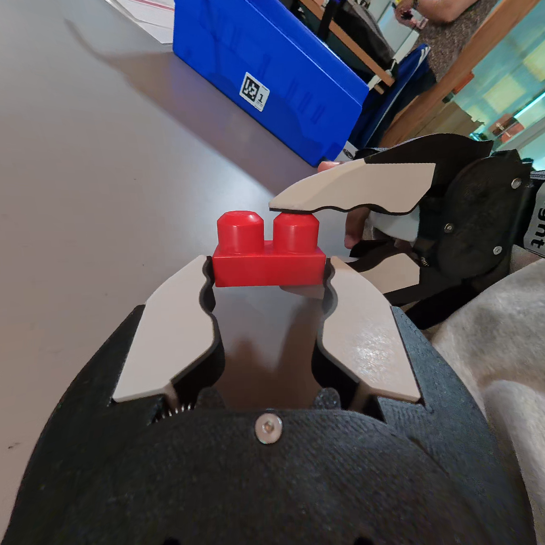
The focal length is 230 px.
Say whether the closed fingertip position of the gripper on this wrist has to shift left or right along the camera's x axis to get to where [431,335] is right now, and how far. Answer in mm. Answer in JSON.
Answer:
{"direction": "right", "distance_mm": 190}

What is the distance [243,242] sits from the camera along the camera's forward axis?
0.12 m

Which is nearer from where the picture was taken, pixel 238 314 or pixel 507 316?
pixel 238 314

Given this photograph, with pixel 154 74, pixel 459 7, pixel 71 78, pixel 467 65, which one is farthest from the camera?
pixel 467 65

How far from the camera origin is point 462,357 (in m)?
0.23

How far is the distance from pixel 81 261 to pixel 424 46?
2.20m

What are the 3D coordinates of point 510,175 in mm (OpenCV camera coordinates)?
(134, -54, 129)

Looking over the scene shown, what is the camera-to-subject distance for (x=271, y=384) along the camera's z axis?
0.526 feet

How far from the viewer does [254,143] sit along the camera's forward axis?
1.046 feet

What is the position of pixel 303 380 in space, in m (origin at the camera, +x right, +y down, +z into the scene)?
(0.024, 0.082, 0.175)

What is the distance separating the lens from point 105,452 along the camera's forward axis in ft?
0.16

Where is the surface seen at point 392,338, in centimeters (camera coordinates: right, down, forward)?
(4.0, 2.2, 7.5)

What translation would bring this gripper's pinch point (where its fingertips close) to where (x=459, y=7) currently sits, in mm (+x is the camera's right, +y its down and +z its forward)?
(1102, -1552, 1202)

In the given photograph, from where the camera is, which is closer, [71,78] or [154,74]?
[71,78]

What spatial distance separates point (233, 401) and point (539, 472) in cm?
18.6

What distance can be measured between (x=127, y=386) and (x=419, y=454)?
0.07 meters

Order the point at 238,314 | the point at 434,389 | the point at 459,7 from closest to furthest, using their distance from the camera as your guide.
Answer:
the point at 434,389 → the point at 238,314 → the point at 459,7

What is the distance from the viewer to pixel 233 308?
0.18 meters

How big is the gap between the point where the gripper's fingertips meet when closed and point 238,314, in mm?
57

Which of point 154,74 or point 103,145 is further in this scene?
point 154,74

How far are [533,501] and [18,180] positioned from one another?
1.192 ft

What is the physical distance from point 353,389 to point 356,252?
135 mm

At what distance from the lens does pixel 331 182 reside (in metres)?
0.12

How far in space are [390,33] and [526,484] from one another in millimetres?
7486

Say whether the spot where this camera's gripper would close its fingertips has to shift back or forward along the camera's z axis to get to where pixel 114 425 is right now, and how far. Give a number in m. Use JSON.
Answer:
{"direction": "back", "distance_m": 0.090}

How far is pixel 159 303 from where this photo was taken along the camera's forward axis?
9.0 centimetres

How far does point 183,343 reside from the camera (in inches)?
2.91
